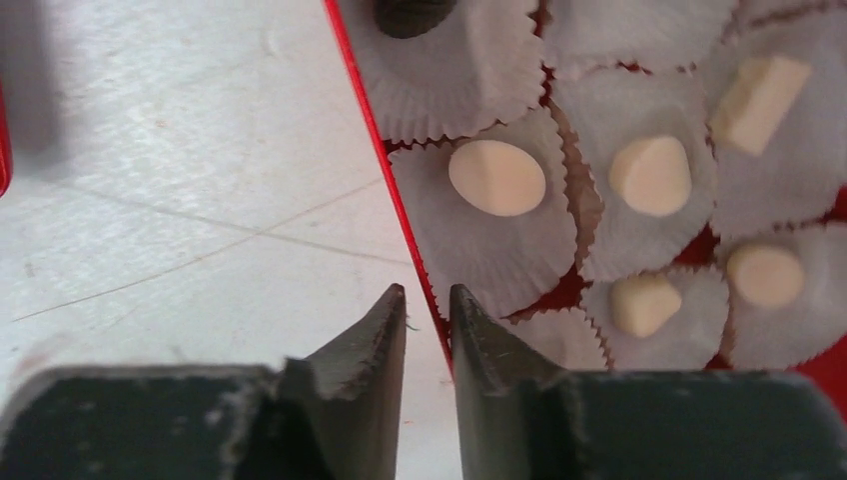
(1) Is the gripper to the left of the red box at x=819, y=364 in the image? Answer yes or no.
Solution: Yes
